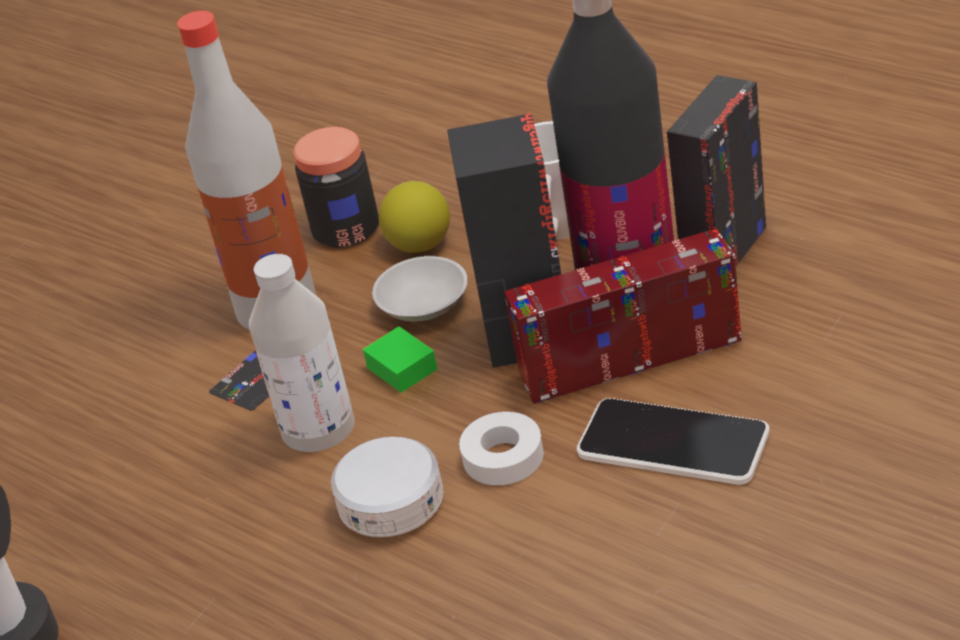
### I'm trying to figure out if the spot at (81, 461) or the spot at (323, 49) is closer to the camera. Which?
the spot at (81, 461)

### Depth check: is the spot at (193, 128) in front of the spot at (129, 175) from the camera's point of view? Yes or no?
yes

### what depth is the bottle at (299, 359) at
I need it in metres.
1.44 m

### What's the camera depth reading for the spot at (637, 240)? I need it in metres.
1.50 m

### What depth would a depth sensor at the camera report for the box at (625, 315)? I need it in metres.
1.48 m

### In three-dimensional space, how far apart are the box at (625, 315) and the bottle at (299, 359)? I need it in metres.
0.27 m

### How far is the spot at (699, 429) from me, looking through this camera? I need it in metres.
1.44 m

